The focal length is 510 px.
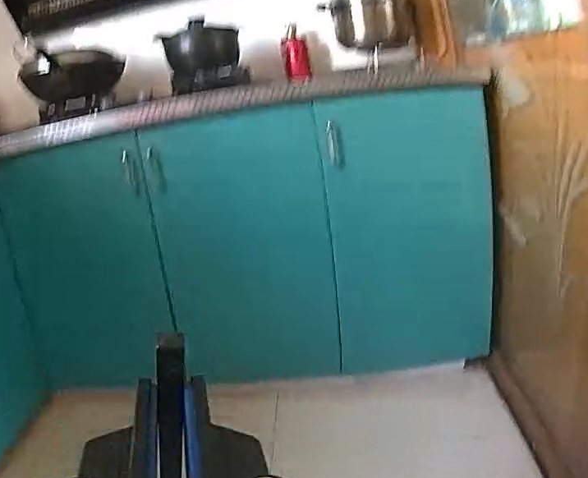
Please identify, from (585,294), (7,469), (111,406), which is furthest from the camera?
(111,406)

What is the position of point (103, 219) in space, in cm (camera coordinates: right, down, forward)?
(-46.5, -5.0, 117.8)

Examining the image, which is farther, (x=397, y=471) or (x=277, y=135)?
(x=277, y=135)

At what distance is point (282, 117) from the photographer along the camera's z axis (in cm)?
112.0

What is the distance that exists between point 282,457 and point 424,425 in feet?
1.155

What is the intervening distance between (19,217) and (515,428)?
4.412 feet

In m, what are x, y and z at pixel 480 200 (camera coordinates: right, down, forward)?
(0.460, -0.095, 1.181)

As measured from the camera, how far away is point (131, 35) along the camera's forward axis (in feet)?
4.908

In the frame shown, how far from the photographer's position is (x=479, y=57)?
118.9 cm

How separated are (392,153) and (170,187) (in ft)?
1.724

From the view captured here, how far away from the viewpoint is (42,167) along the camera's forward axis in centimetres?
113.4

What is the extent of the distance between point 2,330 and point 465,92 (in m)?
1.274

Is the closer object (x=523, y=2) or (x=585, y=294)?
(x=585, y=294)

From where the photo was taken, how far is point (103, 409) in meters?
1.259

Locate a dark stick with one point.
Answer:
(171, 373)

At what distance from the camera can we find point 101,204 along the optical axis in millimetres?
1165

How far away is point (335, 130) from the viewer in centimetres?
113.1

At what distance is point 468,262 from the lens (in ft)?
4.017
